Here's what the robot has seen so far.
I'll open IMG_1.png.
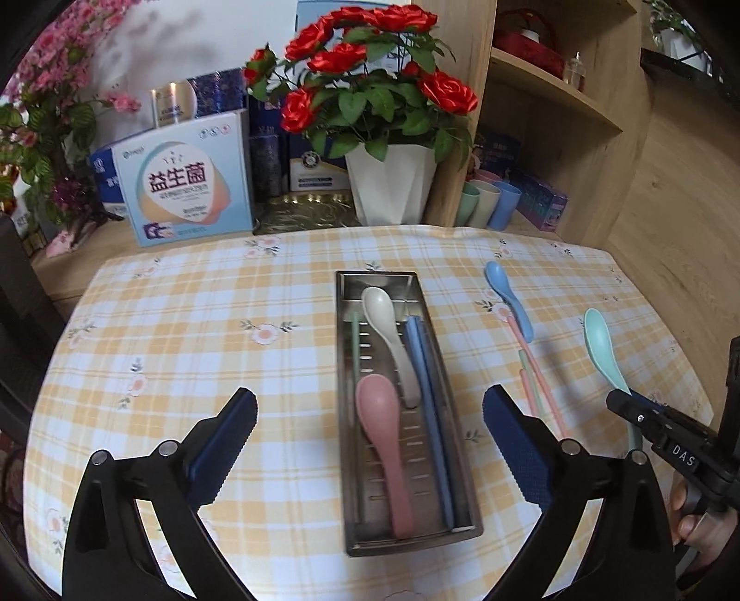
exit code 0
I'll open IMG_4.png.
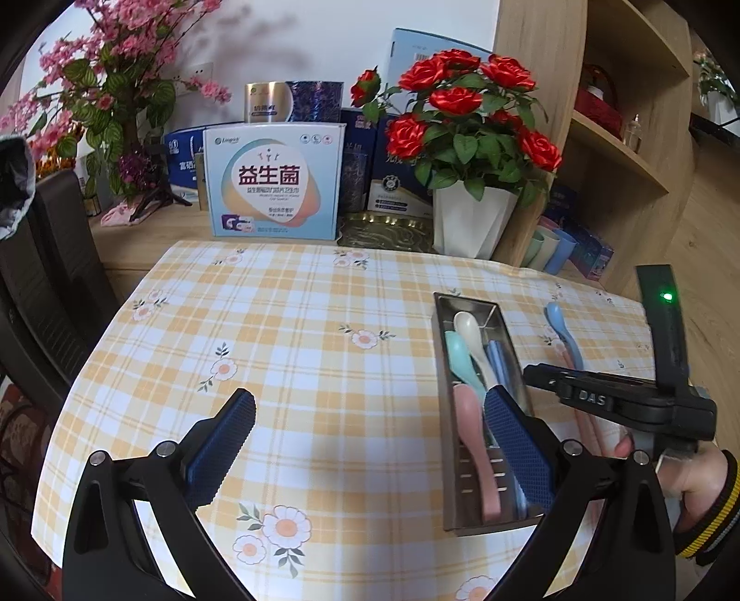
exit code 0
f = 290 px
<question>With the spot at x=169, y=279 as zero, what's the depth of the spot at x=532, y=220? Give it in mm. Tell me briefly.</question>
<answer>65 millimeters.</answer>
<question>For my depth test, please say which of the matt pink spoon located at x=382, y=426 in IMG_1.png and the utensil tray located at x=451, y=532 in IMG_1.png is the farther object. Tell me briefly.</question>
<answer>The matt pink spoon.</answer>
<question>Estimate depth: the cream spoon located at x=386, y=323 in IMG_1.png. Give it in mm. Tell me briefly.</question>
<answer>Estimated at 311 millimeters.</answer>
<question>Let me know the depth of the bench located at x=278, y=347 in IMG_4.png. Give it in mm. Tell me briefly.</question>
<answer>Depth: 312 millimeters.</answer>
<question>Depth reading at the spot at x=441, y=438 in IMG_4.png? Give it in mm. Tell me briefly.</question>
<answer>Looks like 251 millimeters.</answer>
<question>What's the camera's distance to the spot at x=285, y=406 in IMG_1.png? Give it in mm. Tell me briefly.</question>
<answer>Maybe 246 millimeters.</answer>
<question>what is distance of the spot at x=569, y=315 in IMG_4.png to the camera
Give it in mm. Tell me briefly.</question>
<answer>It's 443 millimeters away.</answer>
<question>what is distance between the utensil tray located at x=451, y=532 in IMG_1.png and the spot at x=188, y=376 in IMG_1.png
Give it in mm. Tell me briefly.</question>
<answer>It comes to 283 millimeters.</answer>
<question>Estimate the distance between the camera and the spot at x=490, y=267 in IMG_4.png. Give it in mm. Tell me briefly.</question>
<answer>505 millimeters from the camera.</answer>
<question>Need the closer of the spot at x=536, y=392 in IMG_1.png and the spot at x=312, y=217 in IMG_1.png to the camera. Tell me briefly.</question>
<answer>Going with the spot at x=536, y=392 in IMG_1.png.</answer>
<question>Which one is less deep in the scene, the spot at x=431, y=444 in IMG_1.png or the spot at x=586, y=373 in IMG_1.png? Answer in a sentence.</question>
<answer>It looks like the spot at x=431, y=444 in IMG_1.png is nearer.</answer>
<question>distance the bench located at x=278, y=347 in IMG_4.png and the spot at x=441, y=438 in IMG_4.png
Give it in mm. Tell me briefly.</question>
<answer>They're about 202 millimeters apart.</answer>
